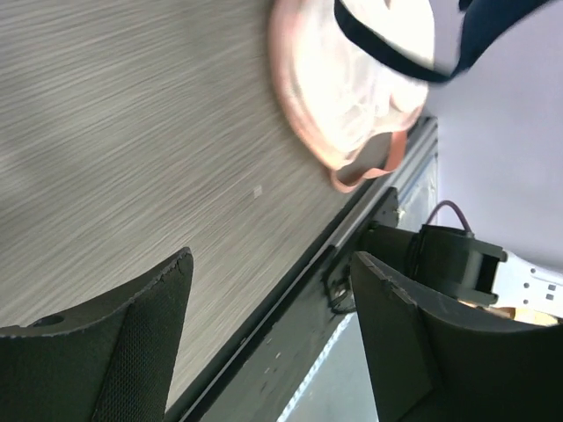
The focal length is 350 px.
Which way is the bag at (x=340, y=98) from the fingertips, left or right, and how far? right: 57 mm
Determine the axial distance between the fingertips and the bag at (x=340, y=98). about 191 mm
